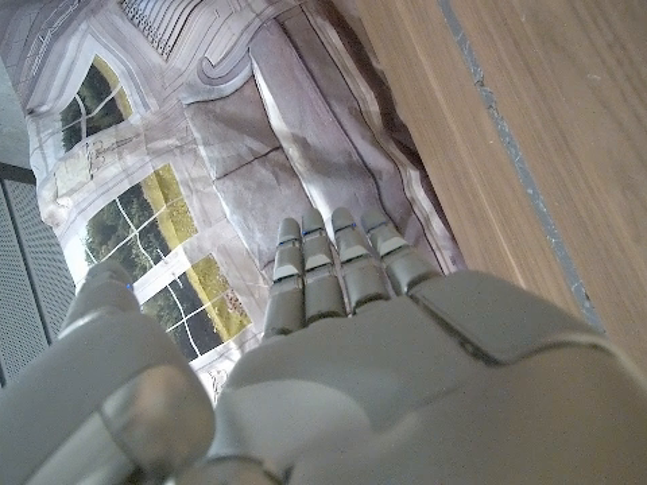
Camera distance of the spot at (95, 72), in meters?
approx. 0.667m

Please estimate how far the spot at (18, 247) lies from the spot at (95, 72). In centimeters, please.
approx. 103.7cm

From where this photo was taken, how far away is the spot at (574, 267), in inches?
approx. 10.7in

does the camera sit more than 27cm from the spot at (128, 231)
yes

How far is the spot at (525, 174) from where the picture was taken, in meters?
approx. 0.291m

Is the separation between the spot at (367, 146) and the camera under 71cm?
yes

